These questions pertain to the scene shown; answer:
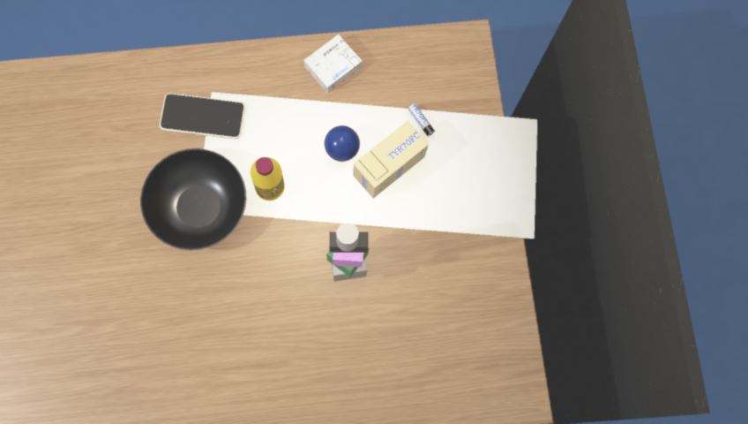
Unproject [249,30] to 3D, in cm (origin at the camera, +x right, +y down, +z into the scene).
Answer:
(-35.3, -51.3, 245.5)

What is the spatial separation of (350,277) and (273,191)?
20.6 centimetres

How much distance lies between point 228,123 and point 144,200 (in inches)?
8.51

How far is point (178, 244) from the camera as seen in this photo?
152.2 cm

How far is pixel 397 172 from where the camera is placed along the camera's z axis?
1.560 m

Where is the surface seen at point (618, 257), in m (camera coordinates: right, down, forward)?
(0.443, 0.082, 1.571)

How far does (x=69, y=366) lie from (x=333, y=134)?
61.2cm

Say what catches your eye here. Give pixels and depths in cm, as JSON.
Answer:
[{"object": "bottle", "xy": [267, 178], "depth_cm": 149.2}, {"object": "box", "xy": [332, 64], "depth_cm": 163.2}]

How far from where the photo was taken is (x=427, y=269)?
61.83 inches

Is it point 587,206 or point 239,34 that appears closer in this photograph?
point 587,206

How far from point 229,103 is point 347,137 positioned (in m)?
0.244

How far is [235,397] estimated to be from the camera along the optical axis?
150.0 cm

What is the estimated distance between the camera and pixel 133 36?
2436 mm

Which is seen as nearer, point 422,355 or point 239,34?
point 422,355

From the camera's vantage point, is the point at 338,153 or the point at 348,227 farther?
the point at 338,153

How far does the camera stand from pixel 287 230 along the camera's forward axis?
1579 millimetres

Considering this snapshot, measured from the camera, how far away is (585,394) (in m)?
1.867

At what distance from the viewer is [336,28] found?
2.466m
